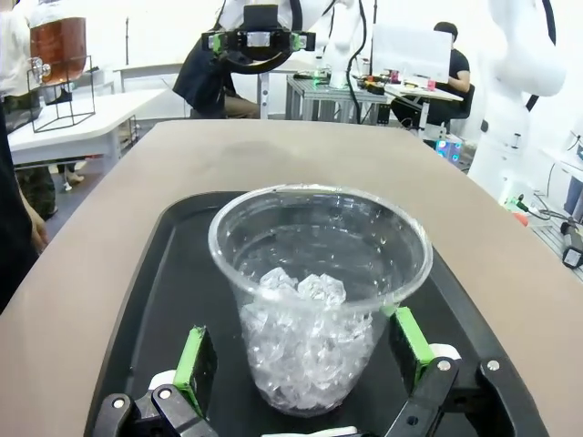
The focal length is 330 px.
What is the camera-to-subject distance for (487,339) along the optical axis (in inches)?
8.33

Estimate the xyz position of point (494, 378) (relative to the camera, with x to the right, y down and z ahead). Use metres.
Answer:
(0.063, 0.046, 0.087)

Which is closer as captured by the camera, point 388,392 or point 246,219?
point 246,219

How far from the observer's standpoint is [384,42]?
2179 mm

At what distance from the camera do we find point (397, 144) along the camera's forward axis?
2.043 ft

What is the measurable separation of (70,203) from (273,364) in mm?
2585

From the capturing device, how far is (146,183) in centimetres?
40.1

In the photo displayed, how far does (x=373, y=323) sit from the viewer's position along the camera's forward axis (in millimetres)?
118

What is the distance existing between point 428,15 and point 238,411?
4257mm

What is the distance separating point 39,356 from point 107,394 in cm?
7.7

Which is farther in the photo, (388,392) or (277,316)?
(388,392)

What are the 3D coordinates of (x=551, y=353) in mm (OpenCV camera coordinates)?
(214, 99, 208)

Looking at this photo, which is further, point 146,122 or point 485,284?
point 146,122

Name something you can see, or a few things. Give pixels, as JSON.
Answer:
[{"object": "cup", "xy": [319, 291]}]

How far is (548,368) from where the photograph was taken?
0.643 feet

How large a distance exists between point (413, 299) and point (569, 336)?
168 millimetres

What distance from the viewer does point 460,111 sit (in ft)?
8.745

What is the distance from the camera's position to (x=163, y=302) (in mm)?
233
